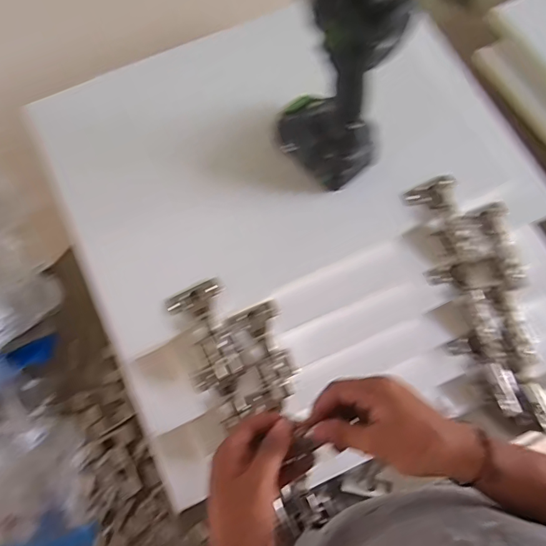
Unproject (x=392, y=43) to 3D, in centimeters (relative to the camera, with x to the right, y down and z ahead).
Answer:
(10.4, -19.9, 43.9)

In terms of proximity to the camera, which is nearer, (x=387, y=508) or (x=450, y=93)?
(x=387, y=508)

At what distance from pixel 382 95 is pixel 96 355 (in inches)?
20.33

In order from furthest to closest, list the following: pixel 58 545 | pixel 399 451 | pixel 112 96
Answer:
pixel 112 96 → pixel 58 545 → pixel 399 451

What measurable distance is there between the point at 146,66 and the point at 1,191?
0.277 metres

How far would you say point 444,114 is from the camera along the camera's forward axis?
64.5cm

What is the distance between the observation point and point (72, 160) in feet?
1.948

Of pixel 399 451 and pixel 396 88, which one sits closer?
pixel 399 451

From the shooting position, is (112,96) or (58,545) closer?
(58,545)

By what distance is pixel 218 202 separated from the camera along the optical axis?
0.656m

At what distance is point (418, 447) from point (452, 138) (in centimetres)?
43.2

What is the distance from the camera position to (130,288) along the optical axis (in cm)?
60.1

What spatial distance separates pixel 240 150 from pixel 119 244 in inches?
7.84

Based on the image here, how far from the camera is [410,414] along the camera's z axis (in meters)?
0.374

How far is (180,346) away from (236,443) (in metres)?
0.181

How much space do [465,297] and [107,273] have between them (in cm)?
44.6

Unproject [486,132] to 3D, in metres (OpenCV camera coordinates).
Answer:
(0.271, -0.177, 0.636)

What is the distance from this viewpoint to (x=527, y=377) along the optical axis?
0.619 metres

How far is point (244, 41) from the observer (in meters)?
0.604

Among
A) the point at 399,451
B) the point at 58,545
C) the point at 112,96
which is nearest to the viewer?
the point at 399,451

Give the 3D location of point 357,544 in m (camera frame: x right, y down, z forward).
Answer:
(0.067, 0.216, 0.366)

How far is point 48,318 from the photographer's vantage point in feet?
2.014

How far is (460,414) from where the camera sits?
605 mm
